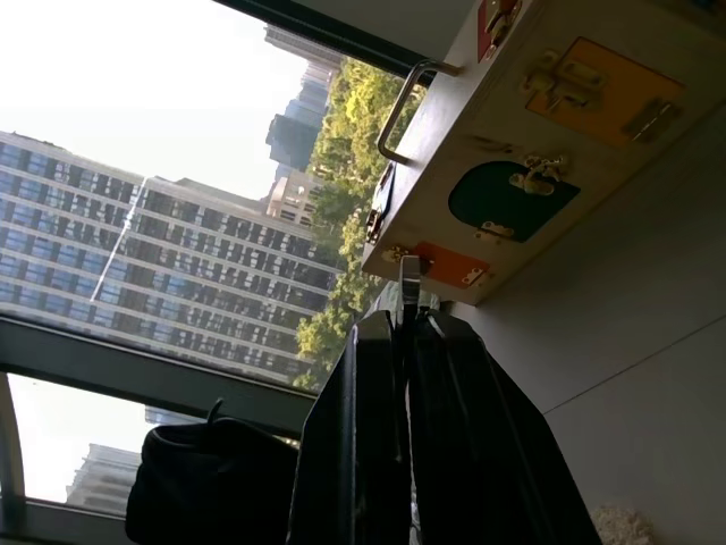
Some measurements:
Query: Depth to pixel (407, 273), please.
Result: Approx. 9.6 centimeters.
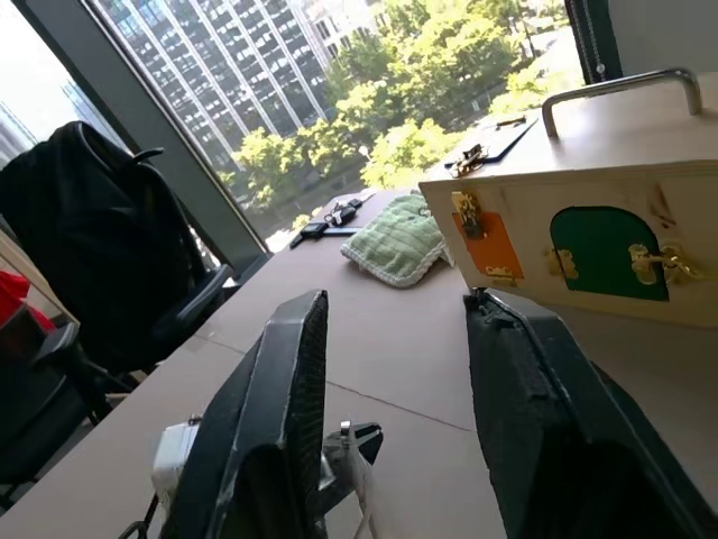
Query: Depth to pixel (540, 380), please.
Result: Approx. 6.5 centimeters.
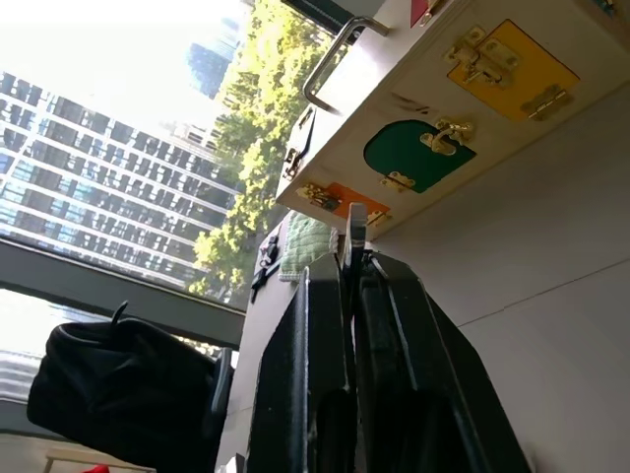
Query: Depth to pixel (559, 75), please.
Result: Approx. 24.2 centimeters.
